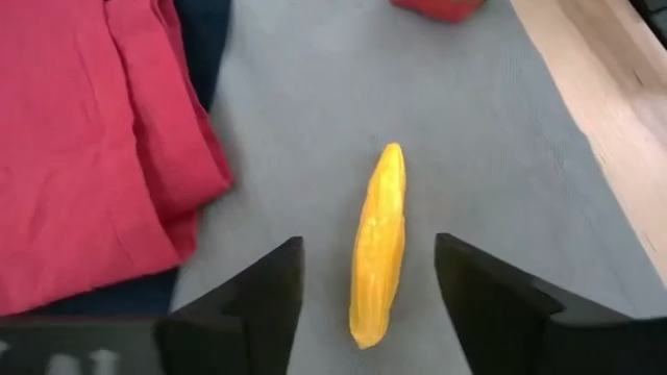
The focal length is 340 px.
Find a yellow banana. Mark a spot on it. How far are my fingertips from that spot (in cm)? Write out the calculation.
Where the fingertips would meet: at (368, 250), depth ≈ 11.0 cm
Yellow banana: at (380, 233), depth ≈ 11.5 cm
Ahead = object depth - fingertip depth = 11.5 - 11.0 = 0.5 cm
Right of the fingertips ≈ 0.5 cm
Down from the fingertips ≈ -0.5 cm
Distance = sqrt(ahead^2 + right^2 + down^2) = sqrt(0.5^2 + 0.5^2 + (-0.5)^2) = 0.9 cm
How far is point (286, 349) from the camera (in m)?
0.083
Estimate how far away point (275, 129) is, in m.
0.137
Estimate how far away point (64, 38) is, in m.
0.141
